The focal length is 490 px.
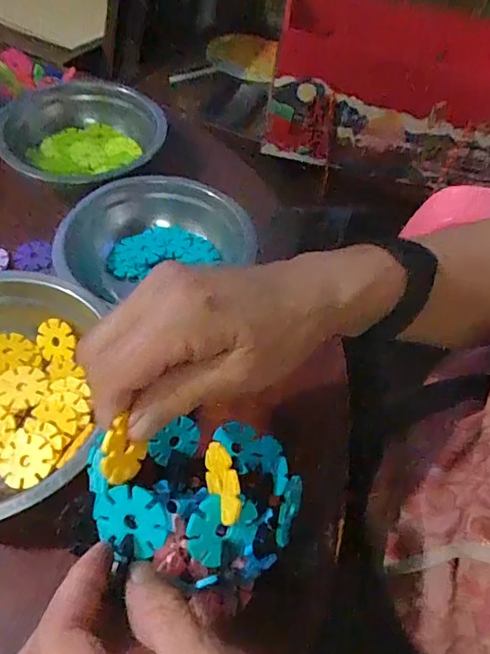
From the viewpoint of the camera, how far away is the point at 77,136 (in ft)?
1.550

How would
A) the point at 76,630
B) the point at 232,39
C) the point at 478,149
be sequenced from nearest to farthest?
1. the point at 76,630
2. the point at 478,149
3. the point at 232,39

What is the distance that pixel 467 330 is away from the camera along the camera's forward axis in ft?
1.031

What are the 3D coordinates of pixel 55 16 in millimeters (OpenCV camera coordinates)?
(-470, -769, 1250)

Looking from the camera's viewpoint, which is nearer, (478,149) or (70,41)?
(478,149)

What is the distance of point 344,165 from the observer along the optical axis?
2.588ft

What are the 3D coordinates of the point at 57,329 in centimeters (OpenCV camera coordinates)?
(-13.1, 0.2, 34.3)

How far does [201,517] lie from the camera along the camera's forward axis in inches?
7.71

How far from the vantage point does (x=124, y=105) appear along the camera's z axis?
47.4 centimetres

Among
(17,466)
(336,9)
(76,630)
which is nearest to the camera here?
(76,630)

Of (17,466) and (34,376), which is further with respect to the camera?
(34,376)

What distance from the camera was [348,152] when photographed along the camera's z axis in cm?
77.1

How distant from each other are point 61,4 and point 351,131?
2.969 ft

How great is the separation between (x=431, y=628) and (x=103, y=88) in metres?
0.511

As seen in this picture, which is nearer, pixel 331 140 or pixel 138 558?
pixel 138 558

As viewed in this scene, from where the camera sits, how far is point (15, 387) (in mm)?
324

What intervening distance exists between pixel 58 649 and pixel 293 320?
14.5cm

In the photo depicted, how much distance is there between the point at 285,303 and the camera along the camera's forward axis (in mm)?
210

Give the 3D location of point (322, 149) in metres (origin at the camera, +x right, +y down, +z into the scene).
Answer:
(0.120, -0.272, 0.771)

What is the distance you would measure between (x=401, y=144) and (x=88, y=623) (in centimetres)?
74.0

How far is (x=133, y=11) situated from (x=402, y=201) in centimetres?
63.3

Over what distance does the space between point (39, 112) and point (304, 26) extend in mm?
409

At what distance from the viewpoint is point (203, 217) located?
0.405 metres
